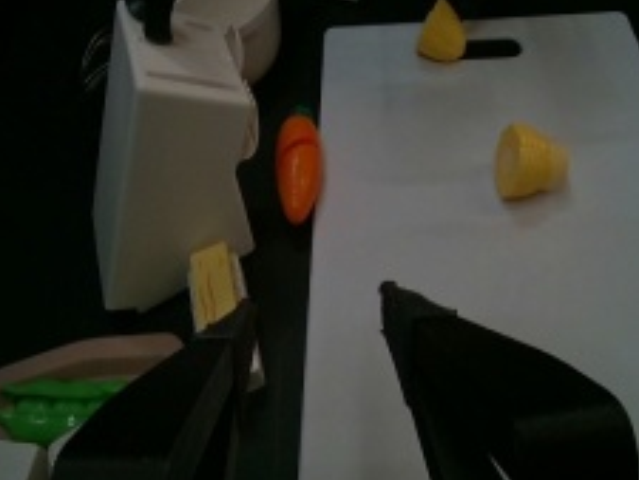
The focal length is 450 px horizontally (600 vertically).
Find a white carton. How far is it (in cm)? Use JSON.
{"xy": [174, 146], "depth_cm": 23.1}
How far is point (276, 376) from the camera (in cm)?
26.7
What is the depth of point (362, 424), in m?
0.250
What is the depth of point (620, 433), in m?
0.072
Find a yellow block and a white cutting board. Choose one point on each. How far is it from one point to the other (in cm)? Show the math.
Yellow block: at (217, 282), depth ≈ 27.2 cm
White cutting board: at (504, 279), depth ≈ 27.8 cm
Gap in the image plane ≈ 17.8 cm
Depth gap = 27.8 - 27.2 = 0.6 cm
Distance = √(gap in the image plane² + depth gap²) = √(17.8² + 0.6²) = 17.8 cm
